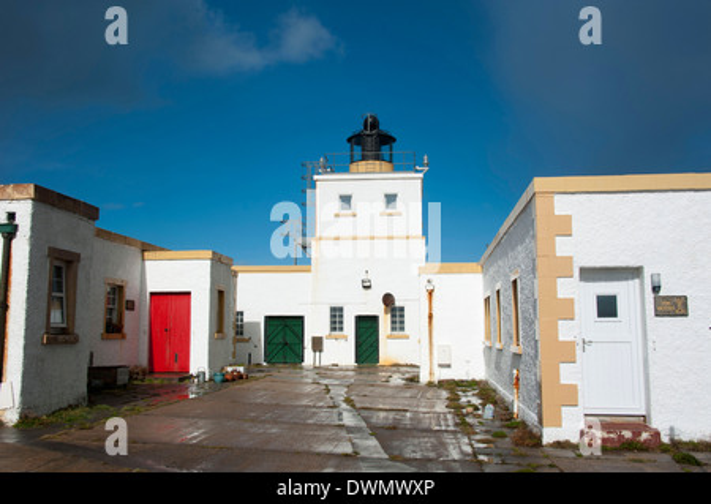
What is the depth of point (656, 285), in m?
7.26
